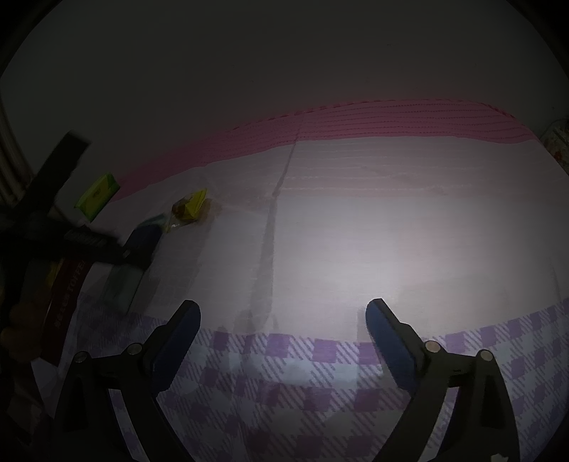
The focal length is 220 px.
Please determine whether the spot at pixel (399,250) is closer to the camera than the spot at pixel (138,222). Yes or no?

yes

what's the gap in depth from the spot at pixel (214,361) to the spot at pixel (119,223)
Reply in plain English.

19.3cm farther.

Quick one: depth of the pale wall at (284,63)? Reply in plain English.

30.6cm from the camera.

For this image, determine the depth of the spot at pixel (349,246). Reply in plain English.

Estimated at 14.9cm.

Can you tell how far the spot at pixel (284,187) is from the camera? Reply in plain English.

The depth is 21.6cm.

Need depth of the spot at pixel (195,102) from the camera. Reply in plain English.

About 37.6cm from the camera.

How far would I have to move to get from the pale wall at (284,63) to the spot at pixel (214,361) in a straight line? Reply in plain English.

approx 44.9cm

